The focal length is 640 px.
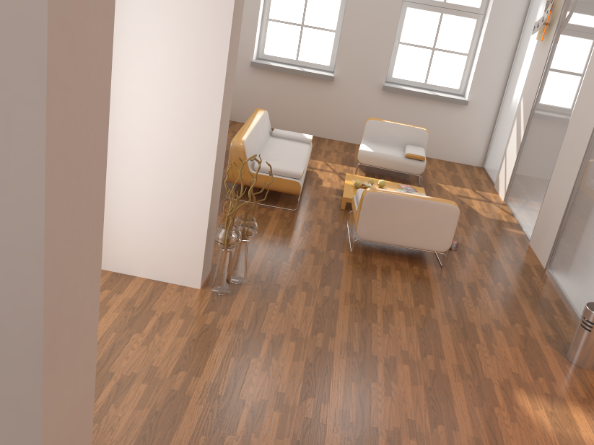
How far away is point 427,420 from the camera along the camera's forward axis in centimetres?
386

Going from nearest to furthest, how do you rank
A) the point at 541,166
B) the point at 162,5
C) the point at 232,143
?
1. the point at 162,5
2. the point at 232,143
3. the point at 541,166

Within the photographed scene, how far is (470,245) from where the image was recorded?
22.6ft

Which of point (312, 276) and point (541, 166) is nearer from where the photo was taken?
point (312, 276)

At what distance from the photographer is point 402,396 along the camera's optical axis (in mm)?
4060

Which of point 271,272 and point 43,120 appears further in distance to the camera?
point 271,272

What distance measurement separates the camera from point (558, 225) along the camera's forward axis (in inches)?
254

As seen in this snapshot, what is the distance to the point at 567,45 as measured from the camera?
291 inches

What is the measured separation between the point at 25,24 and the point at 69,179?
526 millimetres

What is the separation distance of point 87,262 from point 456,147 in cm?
868

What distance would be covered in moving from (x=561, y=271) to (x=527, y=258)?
2.11ft

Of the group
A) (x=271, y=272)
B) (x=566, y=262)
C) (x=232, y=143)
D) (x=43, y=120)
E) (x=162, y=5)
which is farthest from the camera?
(x=232, y=143)

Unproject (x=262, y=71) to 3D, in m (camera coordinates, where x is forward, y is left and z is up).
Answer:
(10.24, 0.55, 2.41)

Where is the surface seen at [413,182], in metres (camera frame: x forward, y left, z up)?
(8.87, -1.60, 0.56)

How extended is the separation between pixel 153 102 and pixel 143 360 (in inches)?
70.4

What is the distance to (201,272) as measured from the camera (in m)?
4.90

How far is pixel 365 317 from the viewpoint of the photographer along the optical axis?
4.96 meters

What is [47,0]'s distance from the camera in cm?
176

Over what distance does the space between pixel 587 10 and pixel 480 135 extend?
3.39 m

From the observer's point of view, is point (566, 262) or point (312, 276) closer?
point (312, 276)

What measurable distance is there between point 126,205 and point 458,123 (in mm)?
6775

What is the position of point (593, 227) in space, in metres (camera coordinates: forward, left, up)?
(5.65, -2.60, -0.05)

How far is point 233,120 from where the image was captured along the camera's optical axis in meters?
10.6
